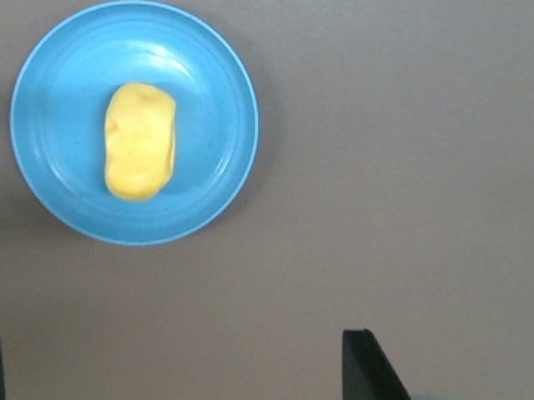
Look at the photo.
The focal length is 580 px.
If the plate located at (115, 44) were set centered on the yellow potato, would some of the yellow potato still show around it when seen from above? No.
Which one would leave more free room on a small plate if set down on it, the yellow potato or the plate located at (115, 44)? The yellow potato.
